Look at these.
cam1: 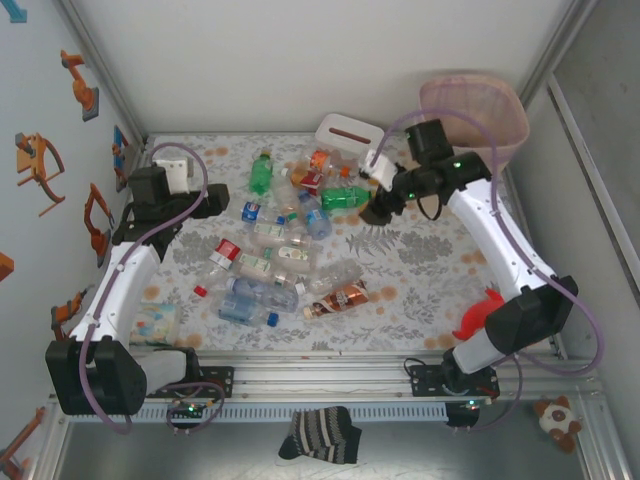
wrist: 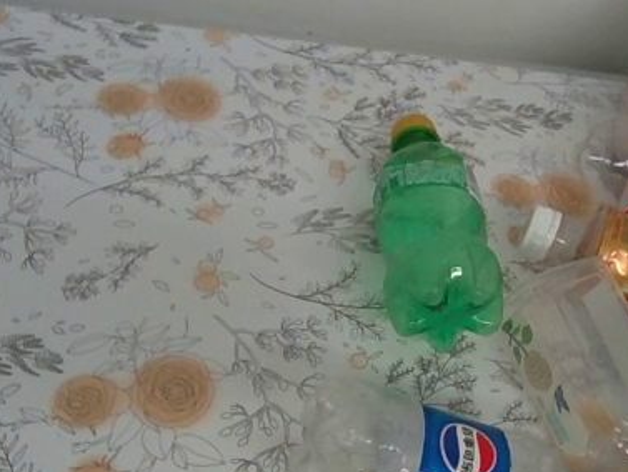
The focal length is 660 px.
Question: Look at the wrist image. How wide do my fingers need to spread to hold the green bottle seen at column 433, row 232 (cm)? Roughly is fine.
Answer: About 6 centimetres.

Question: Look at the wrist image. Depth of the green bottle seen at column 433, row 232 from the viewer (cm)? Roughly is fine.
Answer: About 34 centimetres.

